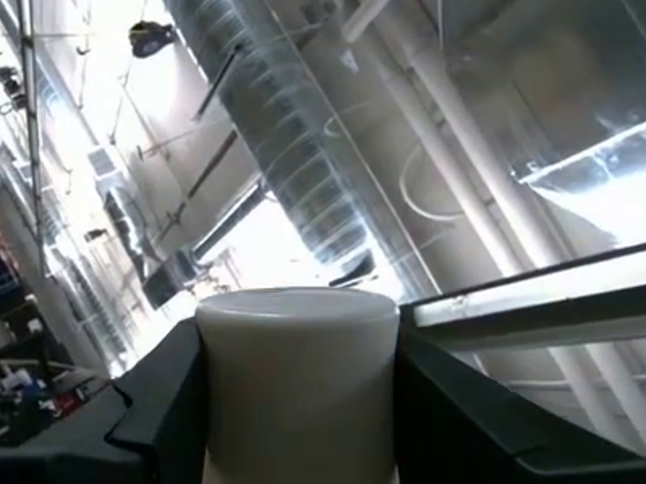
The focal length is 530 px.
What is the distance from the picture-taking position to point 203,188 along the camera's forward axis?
3702 mm

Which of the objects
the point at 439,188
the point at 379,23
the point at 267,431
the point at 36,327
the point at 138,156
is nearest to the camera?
the point at 267,431

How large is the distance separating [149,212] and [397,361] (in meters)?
4.48

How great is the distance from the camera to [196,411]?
0.09 metres

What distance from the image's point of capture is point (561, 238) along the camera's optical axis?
2.01 meters

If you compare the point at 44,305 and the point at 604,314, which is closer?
the point at 604,314

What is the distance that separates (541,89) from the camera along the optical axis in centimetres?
178.9

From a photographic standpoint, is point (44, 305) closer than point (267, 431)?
No

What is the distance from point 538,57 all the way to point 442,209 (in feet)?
2.27

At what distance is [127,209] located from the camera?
4382mm

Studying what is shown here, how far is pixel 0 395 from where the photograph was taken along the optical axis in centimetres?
290.8

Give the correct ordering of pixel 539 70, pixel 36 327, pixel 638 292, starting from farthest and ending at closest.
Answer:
pixel 36 327 → pixel 539 70 → pixel 638 292

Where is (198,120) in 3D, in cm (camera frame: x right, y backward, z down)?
(-81.8, -336.9, -79.1)

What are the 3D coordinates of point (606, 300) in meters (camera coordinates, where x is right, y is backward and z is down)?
(0.689, -1.379, 0.145)

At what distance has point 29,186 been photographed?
4589 mm

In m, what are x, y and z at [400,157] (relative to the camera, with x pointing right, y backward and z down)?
(0.320, -2.309, -0.357)

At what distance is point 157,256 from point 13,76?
6.972 feet

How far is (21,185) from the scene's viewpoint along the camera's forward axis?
181.49 inches

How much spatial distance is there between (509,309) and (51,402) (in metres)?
2.75

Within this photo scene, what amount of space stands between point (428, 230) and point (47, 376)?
2479 mm

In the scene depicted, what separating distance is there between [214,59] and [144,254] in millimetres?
2396

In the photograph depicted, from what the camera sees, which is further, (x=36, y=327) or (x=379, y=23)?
(x=36, y=327)

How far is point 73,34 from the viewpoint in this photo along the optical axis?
385.1cm
